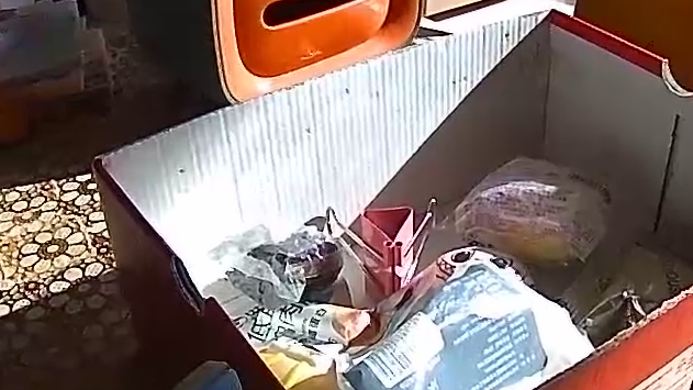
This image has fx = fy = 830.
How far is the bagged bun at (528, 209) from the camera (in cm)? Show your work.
True size ≈ 7.4 cm
Endpoints: (474, 186), (599, 241)
Size in the image = √((599 − 474)² + (241 − 186)²) = 137 px
Depth = focal length × true size ÷ size in the image = 830 × 7.4 ÷ 137 = 44.8 cm
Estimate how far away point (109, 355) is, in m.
0.383
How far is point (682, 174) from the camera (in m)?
0.443
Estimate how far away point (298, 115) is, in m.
0.399
